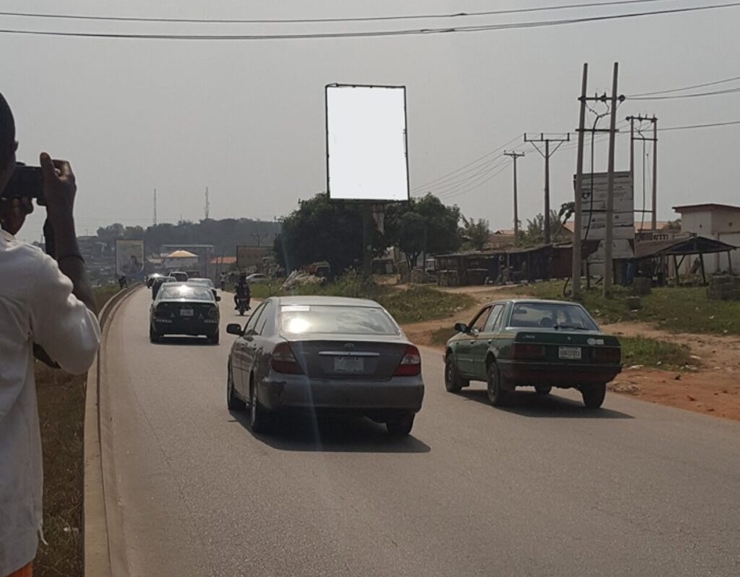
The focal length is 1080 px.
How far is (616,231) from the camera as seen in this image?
45125 mm

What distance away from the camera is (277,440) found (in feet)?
39.2

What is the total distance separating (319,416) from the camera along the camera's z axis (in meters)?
12.0

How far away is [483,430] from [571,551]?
19.4ft

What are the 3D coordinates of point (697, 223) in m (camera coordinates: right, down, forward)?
(20.95, -4.16, 69.31)

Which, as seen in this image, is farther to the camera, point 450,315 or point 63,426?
point 450,315

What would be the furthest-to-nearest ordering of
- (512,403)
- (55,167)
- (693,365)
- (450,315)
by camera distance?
(450,315) → (693,365) → (512,403) → (55,167)

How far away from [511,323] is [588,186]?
2944 centimetres

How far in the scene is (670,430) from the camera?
13539 millimetres

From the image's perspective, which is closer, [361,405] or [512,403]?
[361,405]

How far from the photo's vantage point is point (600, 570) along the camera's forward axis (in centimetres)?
675

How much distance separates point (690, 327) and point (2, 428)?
29649mm

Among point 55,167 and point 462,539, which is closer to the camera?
point 55,167

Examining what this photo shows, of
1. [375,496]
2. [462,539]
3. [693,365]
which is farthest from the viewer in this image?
[693,365]

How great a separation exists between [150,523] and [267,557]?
4.58 feet

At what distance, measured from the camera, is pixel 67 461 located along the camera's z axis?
32.5 feet

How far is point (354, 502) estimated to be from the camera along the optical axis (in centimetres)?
868

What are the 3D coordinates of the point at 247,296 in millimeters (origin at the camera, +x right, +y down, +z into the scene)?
(-5178, 336, 45844)

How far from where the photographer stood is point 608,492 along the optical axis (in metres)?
9.23

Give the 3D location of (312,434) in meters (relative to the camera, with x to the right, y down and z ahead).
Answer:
(-0.66, 1.68, 12.50)

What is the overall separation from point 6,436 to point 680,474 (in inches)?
333

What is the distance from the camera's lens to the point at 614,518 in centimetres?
820

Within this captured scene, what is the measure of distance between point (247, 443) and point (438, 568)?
5273mm
